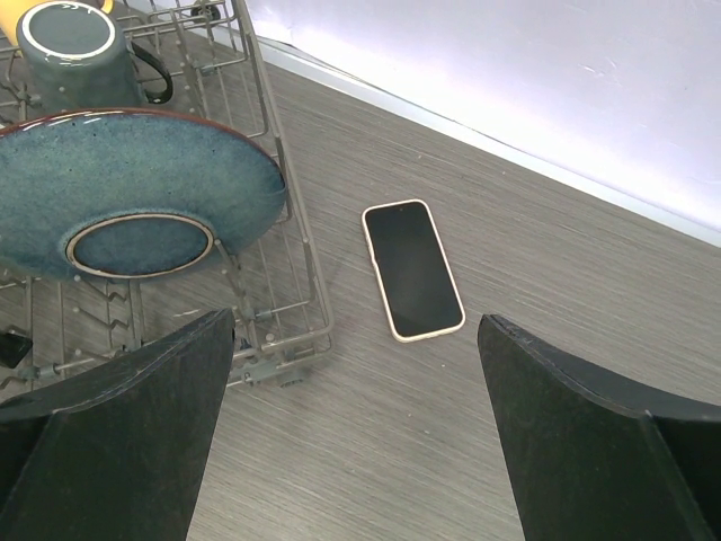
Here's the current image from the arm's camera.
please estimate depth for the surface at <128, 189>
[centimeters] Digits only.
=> 25.3
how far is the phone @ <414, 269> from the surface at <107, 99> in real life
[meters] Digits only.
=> 0.341
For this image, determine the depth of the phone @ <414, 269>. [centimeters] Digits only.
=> 45.9
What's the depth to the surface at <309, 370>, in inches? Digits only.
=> 16.4
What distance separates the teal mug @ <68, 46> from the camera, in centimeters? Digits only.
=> 37.8
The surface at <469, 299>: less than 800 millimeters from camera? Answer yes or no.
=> Yes.
